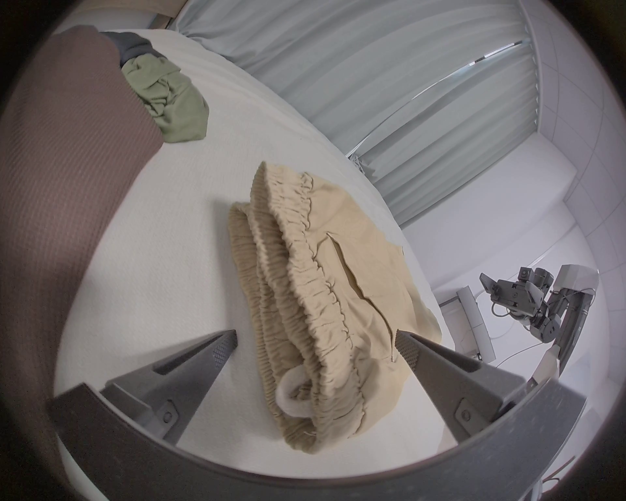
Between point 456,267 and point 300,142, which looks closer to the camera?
point 300,142

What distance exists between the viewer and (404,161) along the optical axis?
1281 mm

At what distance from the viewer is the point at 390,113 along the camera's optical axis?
3.010ft

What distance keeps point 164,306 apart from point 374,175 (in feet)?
5.352

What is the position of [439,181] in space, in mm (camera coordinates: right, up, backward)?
(1356, 744, -1480)

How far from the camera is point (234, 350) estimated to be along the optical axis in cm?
7.6

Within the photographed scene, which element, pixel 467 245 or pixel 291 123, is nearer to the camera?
pixel 291 123

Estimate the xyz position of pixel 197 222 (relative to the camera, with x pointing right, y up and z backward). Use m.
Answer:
(-0.075, 0.019, -0.096)

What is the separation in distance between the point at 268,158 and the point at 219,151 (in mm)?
76

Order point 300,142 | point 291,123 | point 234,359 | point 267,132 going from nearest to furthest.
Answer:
point 234,359 < point 267,132 < point 300,142 < point 291,123

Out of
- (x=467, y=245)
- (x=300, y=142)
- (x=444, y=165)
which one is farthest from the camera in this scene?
(x=467, y=245)

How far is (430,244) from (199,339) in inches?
92.27

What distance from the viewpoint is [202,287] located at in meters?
0.081

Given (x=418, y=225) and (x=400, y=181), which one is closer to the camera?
(x=400, y=181)

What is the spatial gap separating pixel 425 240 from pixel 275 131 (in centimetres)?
217.7

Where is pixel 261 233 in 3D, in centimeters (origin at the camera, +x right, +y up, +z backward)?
(-2.6, 0.9, -8.4)

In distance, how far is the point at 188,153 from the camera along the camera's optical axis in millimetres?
113

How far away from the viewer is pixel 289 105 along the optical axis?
28.89 inches

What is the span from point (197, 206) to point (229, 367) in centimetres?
10.1

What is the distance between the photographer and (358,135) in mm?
1068

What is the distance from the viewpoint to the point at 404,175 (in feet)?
4.711

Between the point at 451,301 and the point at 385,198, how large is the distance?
63.05 inches

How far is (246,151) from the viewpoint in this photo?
0.178 metres
